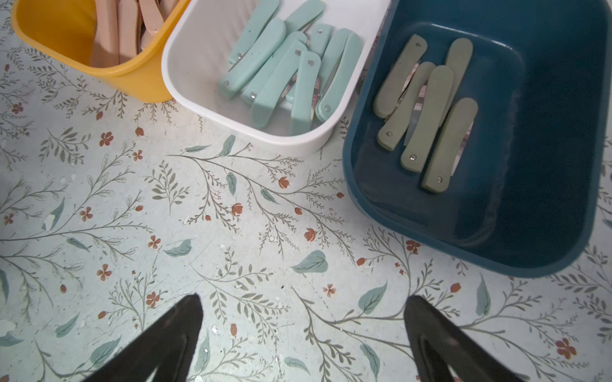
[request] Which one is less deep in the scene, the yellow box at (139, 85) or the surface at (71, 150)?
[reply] The yellow box at (139, 85)
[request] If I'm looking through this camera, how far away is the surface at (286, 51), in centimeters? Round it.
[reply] 23 centimeters
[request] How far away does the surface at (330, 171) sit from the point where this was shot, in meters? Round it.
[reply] 0.22 meters
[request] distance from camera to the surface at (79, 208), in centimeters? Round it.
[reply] 23 centimeters
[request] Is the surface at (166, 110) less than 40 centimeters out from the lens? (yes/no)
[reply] Yes
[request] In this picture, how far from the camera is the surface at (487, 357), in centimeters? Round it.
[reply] 6 centimeters
